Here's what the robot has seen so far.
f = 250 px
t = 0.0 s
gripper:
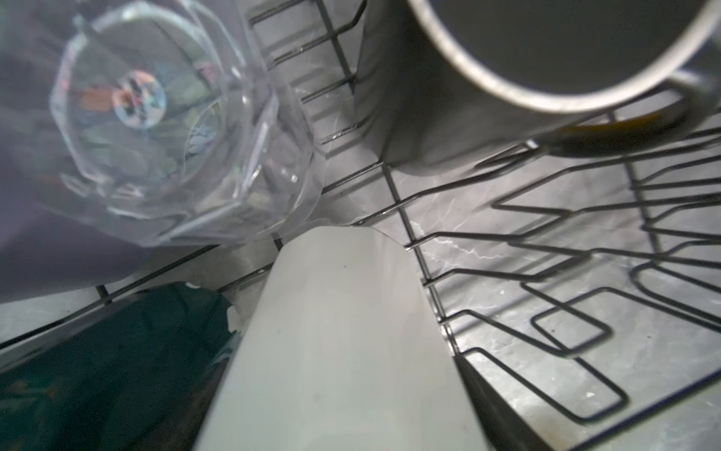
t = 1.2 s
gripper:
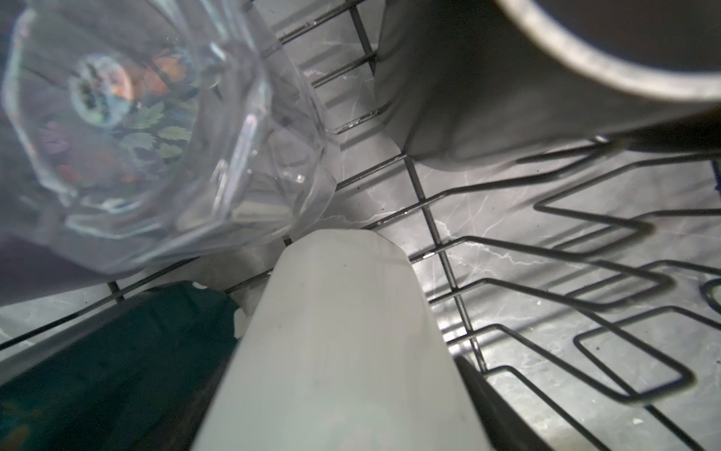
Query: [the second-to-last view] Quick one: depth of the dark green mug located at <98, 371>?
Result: about 0.084 meters
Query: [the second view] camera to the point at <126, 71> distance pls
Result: about 0.050 meters
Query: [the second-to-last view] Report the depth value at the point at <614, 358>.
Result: about 0.193 meters
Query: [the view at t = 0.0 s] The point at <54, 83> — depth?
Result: about 0.061 meters
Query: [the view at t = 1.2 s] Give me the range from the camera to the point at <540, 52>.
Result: about 0.036 meters
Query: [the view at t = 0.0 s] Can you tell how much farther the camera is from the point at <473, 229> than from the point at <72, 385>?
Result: about 0.103 meters
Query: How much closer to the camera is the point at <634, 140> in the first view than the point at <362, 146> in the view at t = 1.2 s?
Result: 0.054 meters
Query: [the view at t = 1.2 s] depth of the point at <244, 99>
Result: about 0.051 meters
